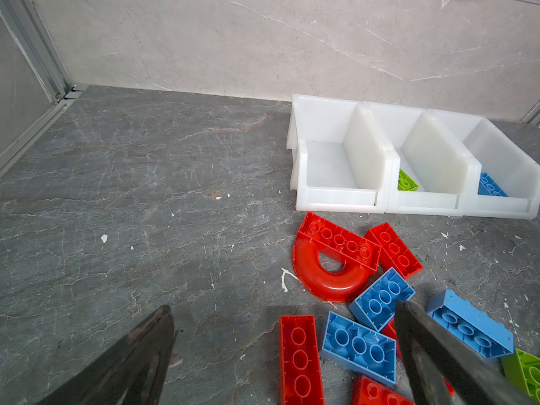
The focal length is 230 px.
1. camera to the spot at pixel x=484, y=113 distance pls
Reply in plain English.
From the viewpoint of this photo, the spot at pixel x=484, y=113 is 58.0 centimeters away.
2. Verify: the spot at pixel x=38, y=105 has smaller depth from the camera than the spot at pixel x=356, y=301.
no
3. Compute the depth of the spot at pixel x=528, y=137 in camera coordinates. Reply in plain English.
From the look of it, the spot at pixel x=528, y=137 is 51.8 centimeters from the camera.
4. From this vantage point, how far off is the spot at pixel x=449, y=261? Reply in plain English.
Seen from the camera, the spot at pixel x=449, y=261 lies at a depth of 28.5 centimeters.
